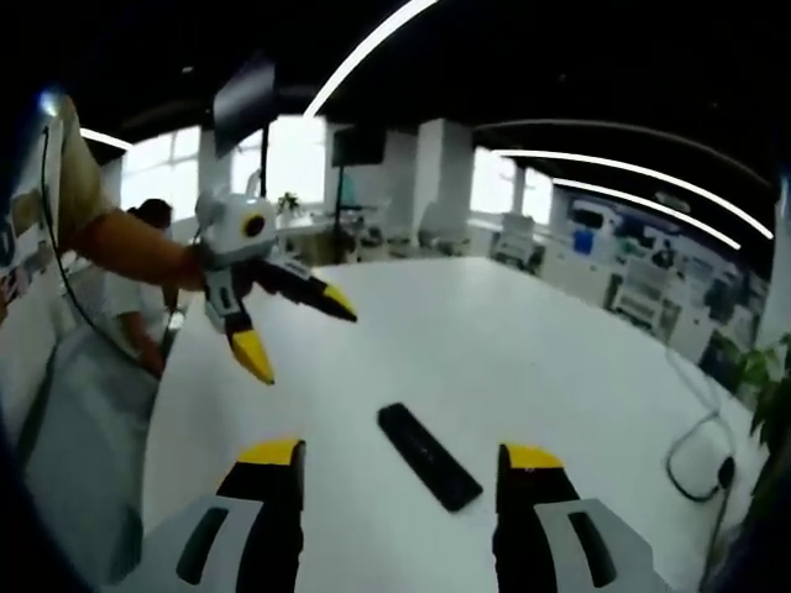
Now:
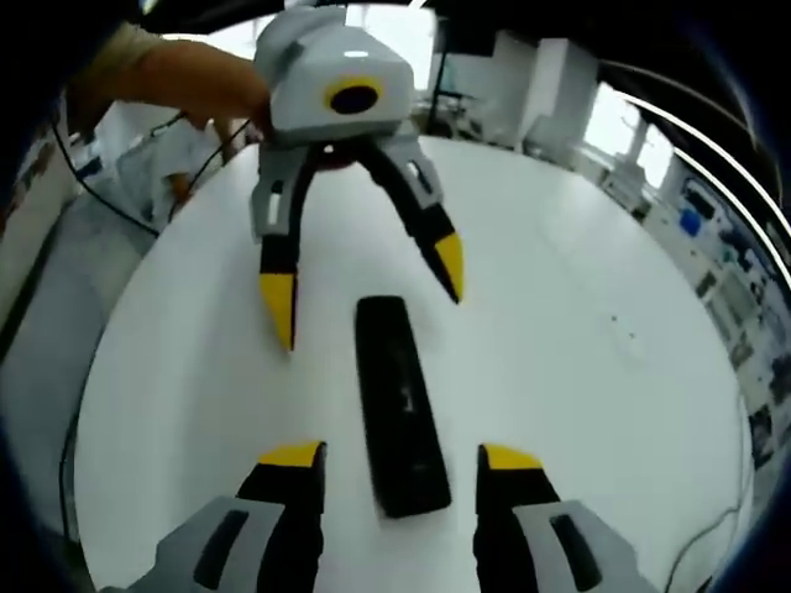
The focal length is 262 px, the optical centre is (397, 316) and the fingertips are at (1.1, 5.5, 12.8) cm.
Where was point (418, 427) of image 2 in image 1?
[442, 460]
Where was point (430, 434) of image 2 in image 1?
[451, 461]
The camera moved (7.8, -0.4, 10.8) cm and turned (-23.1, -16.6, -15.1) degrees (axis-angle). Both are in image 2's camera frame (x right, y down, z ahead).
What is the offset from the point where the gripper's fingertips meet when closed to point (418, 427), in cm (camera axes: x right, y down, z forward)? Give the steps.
In image 1: (442, 460)
Lens distortion: noticeable, but triangulation still works here
With the camera's turn undone = (442, 460) rotated by (23.1, 16.6, 15.1) degrees = (490, 364)
Parallax in x = 490 - 418 = 72 px
Pixels from centre = 490 - 397 = 93 px
Depth = (focal length * move right - pixels from centre * move ahead) / parallax = (262 * 7.8 - 93 * 10.8) / 72 = (2043.6 - 1004.4) / 72 = 1039.2 / 72 = 14.4 cm
Right of the camera: about 1.3 cm
Down from the camera: about 6.6 cm
Offset = (right, down, depth) - fingertips = (1.3, 6.6, 14.4) - (1.1, 5.5, 12.8) = (0.2, 1.1, 1.6) cm
Between the fingers? no
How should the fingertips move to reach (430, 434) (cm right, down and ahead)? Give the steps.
In image 1: (451, 461)
Lens distortion: noticeable, but triangulation still works here
With the camera's turn undone = (451, 461) rotated by (23.1, 16.6, 15.1) degrees = (498, 367)
Parallax in x = 498 - 430 = 68 px
Pixels from centre = 498 - 397 = 101 px
Depth = (focal length * move right - pixels from centre * move ahead) / parallax = (262 * 7.8 - 101 * 10.8) / 68 = (2043.6 - 1090.8) / 68 = 952.8 / 68 = 14.0 cm
Right of the camera: about 1.9 cm
Down from the camera: about 6.8 cm
Offset = (right, down, depth) - fingertips = (1.9, 6.8, 14.0) - (1.1, 5.5, 12.8) = (0.8, 1.3, 1.2) cm
Between the fingers? maybe
